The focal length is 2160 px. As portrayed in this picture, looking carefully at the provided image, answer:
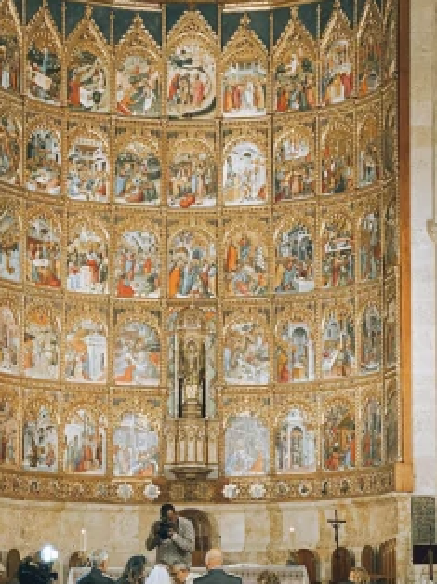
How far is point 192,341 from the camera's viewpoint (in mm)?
36281

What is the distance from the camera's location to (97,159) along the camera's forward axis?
36.2 m

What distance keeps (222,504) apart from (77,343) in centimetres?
359

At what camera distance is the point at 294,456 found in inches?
1406

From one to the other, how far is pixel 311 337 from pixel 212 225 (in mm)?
2565

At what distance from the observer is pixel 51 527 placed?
34688mm

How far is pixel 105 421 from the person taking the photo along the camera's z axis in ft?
117

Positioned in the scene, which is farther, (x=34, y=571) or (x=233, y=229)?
(x=233, y=229)

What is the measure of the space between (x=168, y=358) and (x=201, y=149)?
358cm

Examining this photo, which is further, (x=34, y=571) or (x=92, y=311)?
(x=92, y=311)

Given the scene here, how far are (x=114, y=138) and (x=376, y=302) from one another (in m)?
5.37

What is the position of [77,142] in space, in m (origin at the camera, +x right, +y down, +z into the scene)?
(-2.36, -2.50, 36.07)

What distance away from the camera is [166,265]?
36.5 meters

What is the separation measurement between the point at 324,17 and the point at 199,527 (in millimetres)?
8593

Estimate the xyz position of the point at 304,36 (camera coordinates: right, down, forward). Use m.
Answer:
(1.42, -4.24, 35.81)

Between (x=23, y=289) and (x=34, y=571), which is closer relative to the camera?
(x=34, y=571)

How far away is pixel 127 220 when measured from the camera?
3637cm

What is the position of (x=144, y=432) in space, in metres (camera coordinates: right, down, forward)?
(-1.24, 2.34, 36.05)

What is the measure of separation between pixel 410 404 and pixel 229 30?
24.4 feet

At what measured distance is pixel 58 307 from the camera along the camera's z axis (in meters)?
35.7

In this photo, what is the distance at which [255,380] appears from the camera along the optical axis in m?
36.2
